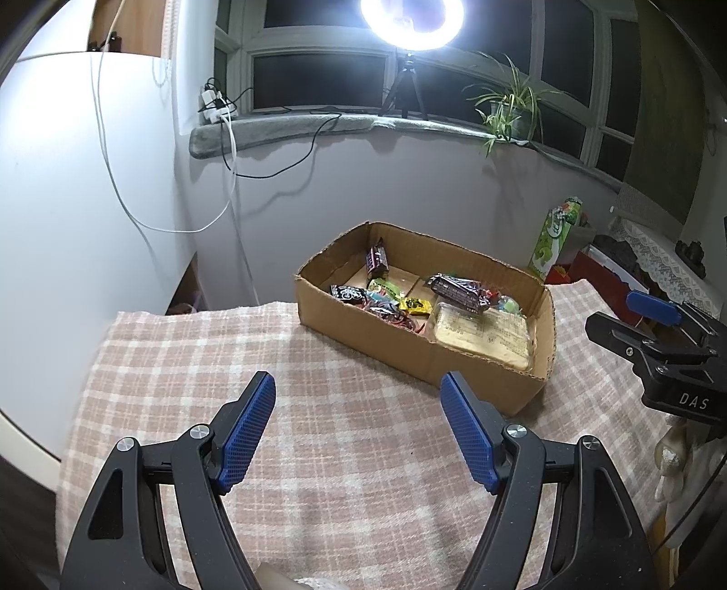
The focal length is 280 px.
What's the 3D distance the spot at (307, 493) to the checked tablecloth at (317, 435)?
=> 0.051m
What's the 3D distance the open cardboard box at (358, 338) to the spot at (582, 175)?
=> 1.038m
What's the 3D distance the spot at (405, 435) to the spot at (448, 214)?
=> 0.667m
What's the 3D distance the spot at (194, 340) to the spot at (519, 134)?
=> 0.899m
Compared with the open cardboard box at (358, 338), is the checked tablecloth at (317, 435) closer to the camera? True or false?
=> true
